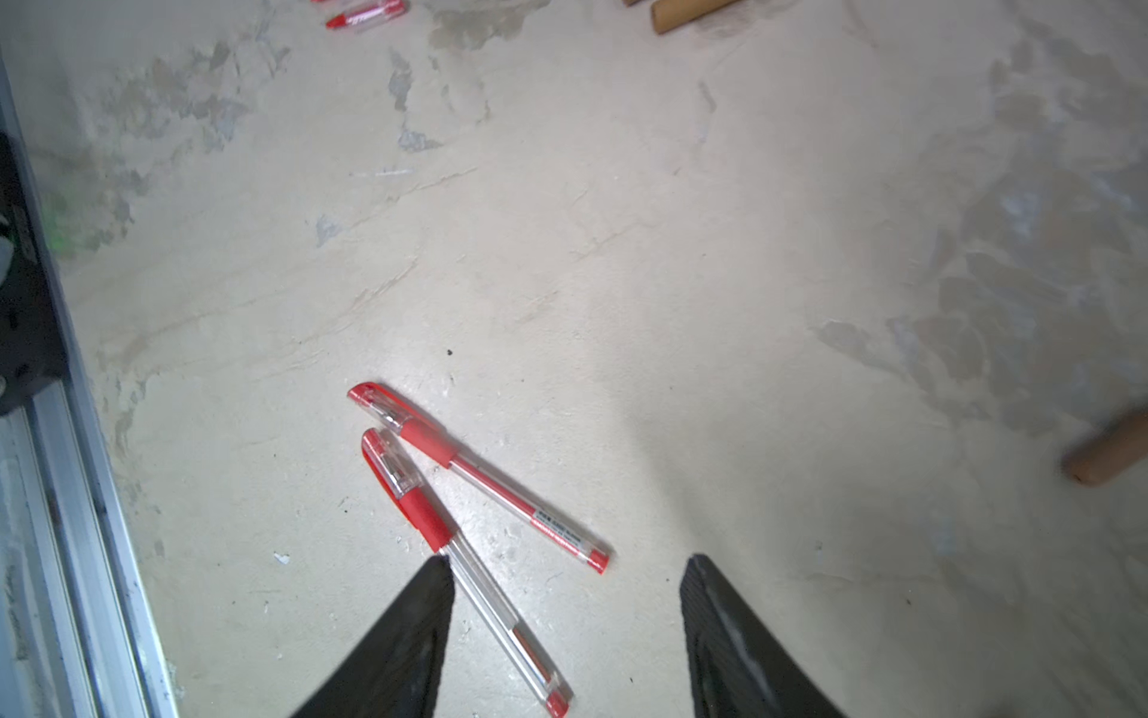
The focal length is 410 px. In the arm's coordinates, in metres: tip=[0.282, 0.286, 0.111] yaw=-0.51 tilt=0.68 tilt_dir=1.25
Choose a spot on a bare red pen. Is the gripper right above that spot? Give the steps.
Bare red pen: pixel (368, 395)
Spot straight below the gripper: (595, 513)
Gap right in the image ≈ -0.114 m
Gap up in the image ≈ 0.053 m
Image right, in the arm's axes = (cos(yaw), sin(yaw)) = (cos(-0.51), sin(-0.51)) = (0.873, -0.488)
Image up, in the arm's axes = (-sin(yaw), cos(yaw)) = (0.488, 0.873)
Move = gap right * image right + gap up * image up = -0.114 * (0.873, -0.488) + 0.053 * (0.488, 0.873) = (-0.074, 0.102) m
New position = tip + move = (0.282, 0.286) + (-0.074, 0.102) = (0.208, 0.388) m
Distance to move = sqrt((-0.074)^2 + 0.102^2) = 0.126 m
Lined up (within 0.02 m)? 0.126 >= 0.02, so no
